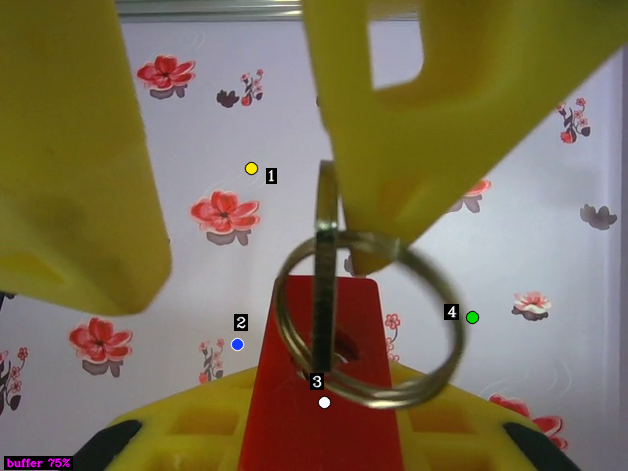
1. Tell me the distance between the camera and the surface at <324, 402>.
6.9 centimetres
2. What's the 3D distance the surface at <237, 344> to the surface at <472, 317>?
33.1 centimetres
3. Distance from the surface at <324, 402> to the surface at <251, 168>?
58.1 centimetres
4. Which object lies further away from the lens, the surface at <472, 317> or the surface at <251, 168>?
The surface at <251, 168>
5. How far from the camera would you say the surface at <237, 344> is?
56.7 centimetres
